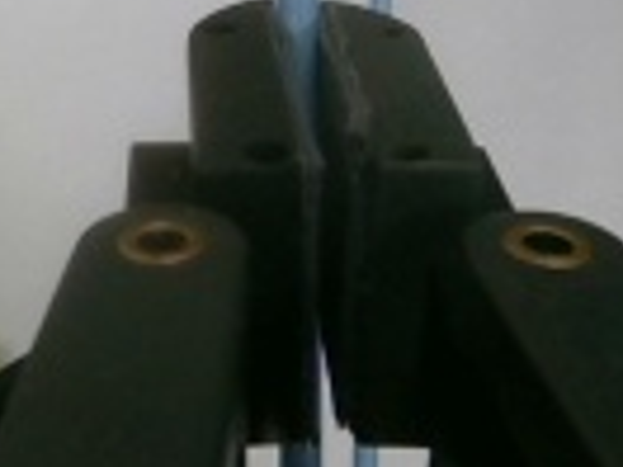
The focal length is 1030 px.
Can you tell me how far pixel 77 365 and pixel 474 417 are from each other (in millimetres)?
32

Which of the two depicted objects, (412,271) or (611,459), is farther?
(412,271)

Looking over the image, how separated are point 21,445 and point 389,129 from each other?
4.5cm

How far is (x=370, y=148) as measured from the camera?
0.088m

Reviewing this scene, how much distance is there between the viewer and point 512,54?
0.405 metres

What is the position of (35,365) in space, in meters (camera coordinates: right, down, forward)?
(-0.018, 0.009, 0.066)

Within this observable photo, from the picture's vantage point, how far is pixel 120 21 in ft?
1.267

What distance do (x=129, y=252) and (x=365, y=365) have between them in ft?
0.081

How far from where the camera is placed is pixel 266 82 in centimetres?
10.2

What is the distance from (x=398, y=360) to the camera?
9.2 centimetres

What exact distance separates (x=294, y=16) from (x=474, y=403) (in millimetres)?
55

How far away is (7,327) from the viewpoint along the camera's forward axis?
33.7cm

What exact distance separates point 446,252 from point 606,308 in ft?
0.049

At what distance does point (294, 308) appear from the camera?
92mm

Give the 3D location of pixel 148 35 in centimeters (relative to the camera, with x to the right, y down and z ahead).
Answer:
(-6.3, -7.6, 38.6)

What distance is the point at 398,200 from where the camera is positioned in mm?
87

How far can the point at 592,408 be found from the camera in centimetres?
6.5

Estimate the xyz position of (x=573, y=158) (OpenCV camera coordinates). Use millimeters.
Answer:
(97, -29, 391)

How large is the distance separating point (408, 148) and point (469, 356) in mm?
19
